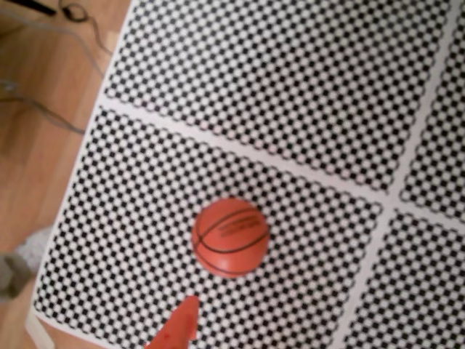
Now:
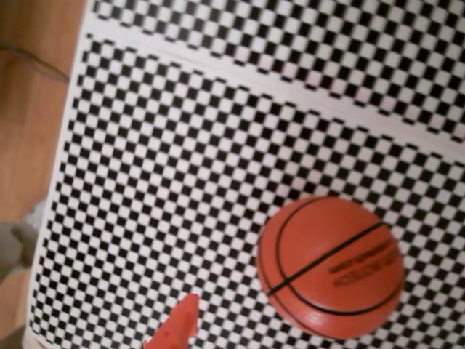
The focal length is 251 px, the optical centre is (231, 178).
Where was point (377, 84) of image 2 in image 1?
[266, 137]
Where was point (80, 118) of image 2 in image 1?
[90, 155]
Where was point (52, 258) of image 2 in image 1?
[59, 249]
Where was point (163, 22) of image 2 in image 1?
[145, 101]
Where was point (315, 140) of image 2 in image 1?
[233, 169]
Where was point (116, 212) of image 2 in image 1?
[107, 215]
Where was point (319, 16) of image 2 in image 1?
[232, 101]
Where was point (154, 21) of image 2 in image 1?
[140, 100]
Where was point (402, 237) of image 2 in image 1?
[290, 229]
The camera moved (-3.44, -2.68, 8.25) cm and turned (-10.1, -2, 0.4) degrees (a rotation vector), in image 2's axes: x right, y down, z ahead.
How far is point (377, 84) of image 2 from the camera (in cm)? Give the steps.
Same point in image 1: (266, 137)
Lens distortion: small
With the camera's turn undone = (266, 137) rotated by (10.1, 2, -0.4) degrees = (276, 89)
Disparity in x = 276 - 377 = -101 px
Pixels from centre = 276 - 231 = 45 px
Depth = (focal length * move right - pixels from centre * move ahead) / disparity = (251 * (-3.44) - 45 * 8.25) / (-101) = (-863.44 - 371.25) / (-101) = -1234.69 / (-101) = 12.2 cm
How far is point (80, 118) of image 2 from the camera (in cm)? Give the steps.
Same point in image 1: (90, 155)
Lens distortion: small
With the camera's turn undone = (90, 155) rotated by (10.1, 2, -0.4) degrees = (97, 111)
Disparity in x = 97 - 80 = 17 px
Pixels from centre = 97 - 231 = -134 px
Depth = (focal length * move right - pixels from centre * move ahead) / disparity = (251 * (-3.44) - (-134) * 8.25) / 17 = (-863.44 - (-1105.5)) / 17 = 242.06 / 17 = 14.2 cm
